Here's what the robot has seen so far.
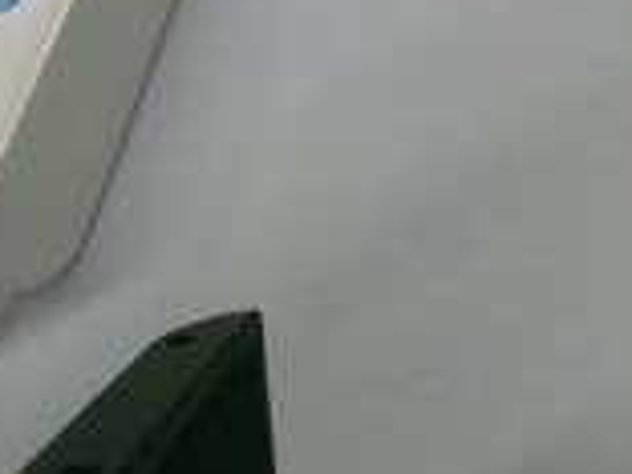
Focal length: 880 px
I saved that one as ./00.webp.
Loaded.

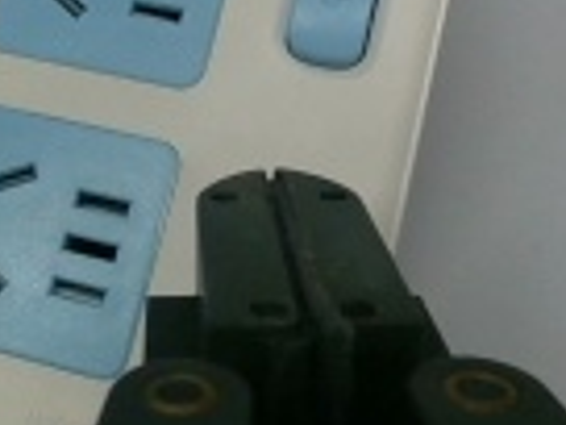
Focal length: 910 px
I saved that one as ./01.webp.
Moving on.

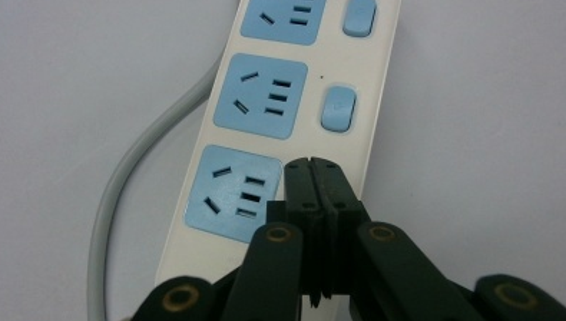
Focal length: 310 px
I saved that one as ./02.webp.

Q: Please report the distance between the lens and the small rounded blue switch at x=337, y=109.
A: 122 millimeters.
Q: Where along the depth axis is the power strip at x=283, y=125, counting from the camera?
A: 125 millimeters.
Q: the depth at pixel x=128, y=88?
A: 178 millimeters.
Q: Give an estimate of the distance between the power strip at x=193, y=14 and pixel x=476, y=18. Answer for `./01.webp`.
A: 55 millimeters.
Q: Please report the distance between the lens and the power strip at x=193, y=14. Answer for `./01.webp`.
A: 130 millimeters.
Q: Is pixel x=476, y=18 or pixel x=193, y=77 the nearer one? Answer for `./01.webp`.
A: Pixel x=193, y=77.
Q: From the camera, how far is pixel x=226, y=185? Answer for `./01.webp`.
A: 112 millimeters.
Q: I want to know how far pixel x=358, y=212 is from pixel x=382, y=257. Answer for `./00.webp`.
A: 11 millimeters.
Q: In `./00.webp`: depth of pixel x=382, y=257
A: 161 millimeters.
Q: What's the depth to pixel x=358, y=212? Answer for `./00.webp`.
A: 167 millimeters.
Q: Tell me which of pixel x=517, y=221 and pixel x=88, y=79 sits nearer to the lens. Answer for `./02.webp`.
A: Pixel x=517, y=221.
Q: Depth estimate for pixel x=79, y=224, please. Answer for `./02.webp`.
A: 164 millimeters.
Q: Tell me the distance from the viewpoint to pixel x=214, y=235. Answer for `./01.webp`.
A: 90 millimeters.
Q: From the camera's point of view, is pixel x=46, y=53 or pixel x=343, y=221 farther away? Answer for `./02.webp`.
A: Pixel x=46, y=53.
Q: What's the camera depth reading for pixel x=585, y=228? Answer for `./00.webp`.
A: 154 millimeters.
